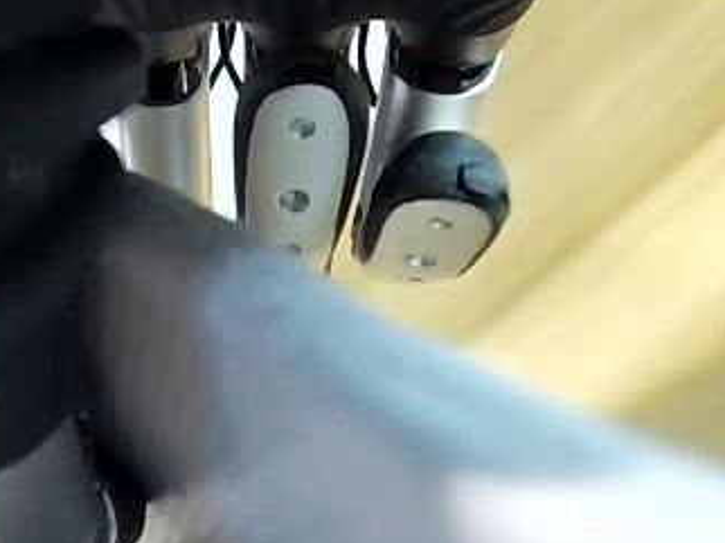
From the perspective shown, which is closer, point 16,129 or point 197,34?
point 16,129

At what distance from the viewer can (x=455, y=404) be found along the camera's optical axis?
7.0cm

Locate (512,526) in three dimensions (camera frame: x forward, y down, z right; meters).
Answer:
(0.067, 0.024, 0.014)

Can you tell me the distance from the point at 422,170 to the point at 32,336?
0.071 metres

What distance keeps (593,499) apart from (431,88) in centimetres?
6.3

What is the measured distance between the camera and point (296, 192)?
0.113 metres

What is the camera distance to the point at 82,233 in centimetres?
6.2

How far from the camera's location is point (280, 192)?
0.112 m

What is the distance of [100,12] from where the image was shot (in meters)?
0.053

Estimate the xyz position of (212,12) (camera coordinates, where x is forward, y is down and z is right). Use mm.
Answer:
(77, -30, -17)

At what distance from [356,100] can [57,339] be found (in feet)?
0.199

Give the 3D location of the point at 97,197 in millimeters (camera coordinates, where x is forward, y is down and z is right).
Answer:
(64, -7, -26)

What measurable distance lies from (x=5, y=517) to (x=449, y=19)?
0.251ft

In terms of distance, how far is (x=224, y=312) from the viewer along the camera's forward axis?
67 millimetres

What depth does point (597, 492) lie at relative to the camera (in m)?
0.069

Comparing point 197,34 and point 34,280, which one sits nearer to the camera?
point 34,280

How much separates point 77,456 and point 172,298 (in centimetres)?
2.0

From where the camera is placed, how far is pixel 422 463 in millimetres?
67

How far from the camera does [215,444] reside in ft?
0.238

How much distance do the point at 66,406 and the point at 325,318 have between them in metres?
0.028
